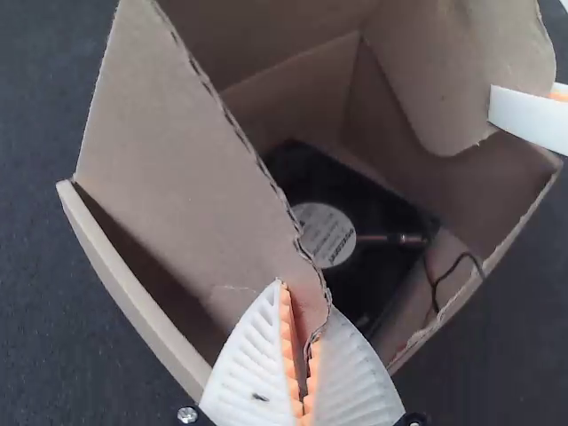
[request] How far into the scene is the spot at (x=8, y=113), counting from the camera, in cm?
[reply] Somewhere near 22.5 cm.
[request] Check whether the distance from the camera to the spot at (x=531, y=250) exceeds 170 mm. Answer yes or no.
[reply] Yes
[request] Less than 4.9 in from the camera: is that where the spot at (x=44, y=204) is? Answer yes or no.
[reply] No
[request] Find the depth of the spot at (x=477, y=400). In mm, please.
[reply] Roughly 296 mm from the viewpoint.
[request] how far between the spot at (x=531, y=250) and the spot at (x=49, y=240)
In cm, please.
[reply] approx 33.8 cm
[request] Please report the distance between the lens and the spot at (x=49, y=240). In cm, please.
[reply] Roughly 22.0 cm from the viewpoint.
